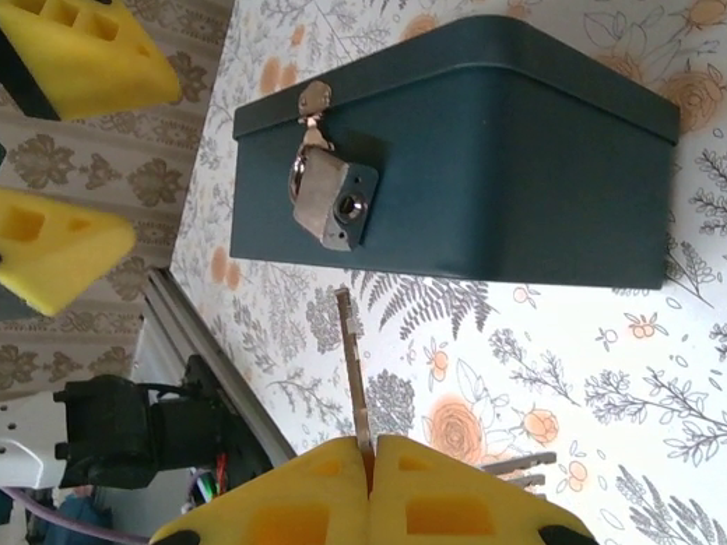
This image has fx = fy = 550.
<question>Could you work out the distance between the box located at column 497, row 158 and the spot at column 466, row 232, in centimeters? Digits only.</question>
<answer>2.3</answer>
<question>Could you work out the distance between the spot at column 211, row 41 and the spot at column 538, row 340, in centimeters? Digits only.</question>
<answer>61.2</answer>
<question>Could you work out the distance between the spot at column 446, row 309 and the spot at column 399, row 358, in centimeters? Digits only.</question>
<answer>5.1</answer>
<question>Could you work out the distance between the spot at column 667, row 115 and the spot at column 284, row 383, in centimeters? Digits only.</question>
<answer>34.7</answer>
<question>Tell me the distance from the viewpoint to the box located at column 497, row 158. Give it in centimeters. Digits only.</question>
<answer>15.5</answer>
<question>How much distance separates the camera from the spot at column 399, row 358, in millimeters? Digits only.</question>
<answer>354</answer>
